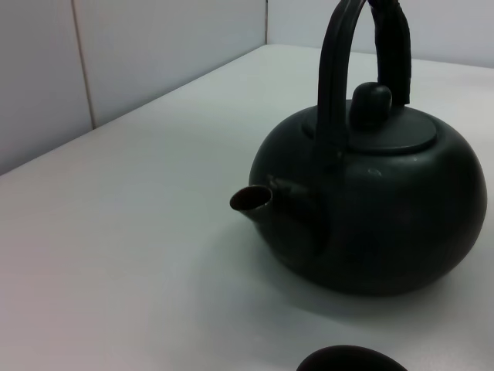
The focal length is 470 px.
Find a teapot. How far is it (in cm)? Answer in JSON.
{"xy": [370, 201], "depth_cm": 22.7}
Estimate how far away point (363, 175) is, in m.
0.229
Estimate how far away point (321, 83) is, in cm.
22.5
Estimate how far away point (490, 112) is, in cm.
50.9
